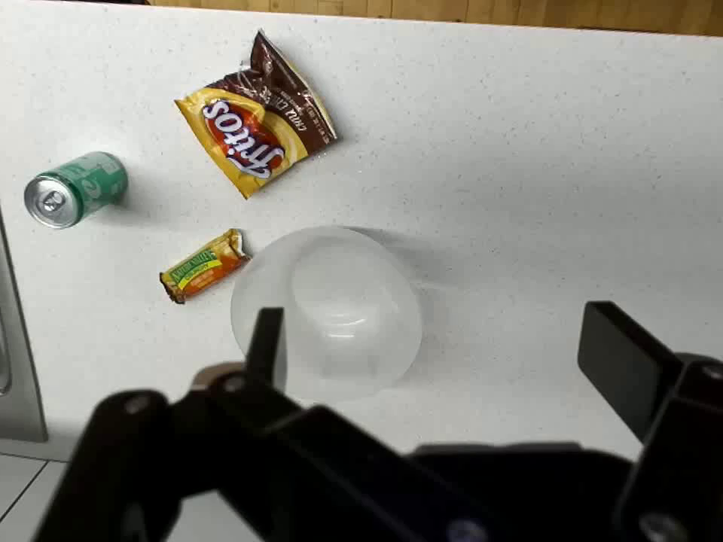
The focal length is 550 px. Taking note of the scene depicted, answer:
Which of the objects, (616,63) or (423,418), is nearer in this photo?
(616,63)

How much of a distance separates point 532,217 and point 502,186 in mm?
47

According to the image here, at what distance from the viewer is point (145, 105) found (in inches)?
22.66

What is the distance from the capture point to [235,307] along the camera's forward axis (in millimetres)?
592

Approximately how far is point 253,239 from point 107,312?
0.22m

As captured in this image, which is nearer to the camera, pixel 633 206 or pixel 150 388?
pixel 633 206

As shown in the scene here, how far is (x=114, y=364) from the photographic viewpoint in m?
0.71

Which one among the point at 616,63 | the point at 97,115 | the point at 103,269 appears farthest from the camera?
the point at 103,269

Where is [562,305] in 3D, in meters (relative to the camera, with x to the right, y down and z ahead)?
(0.223, 0.038, 0.631)

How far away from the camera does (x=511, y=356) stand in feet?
2.18

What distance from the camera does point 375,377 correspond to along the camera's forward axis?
2.046ft

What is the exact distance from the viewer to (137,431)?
9.8cm

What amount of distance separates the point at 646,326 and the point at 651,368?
0.56 meters

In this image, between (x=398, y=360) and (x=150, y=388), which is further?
(x=150, y=388)

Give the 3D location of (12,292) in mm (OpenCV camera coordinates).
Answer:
(-439, 27, 670)

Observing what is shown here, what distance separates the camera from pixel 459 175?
0.58m

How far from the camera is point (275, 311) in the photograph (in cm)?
15.0

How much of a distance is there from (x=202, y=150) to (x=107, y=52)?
13.6 cm

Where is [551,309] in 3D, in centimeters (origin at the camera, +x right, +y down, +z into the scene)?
(21.2, 4.4, 63.4)

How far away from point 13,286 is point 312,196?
1.319ft

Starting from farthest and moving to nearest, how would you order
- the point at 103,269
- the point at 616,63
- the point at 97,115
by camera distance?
the point at 103,269
the point at 97,115
the point at 616,63

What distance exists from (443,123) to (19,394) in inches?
26.40

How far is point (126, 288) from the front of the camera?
2.170 feet
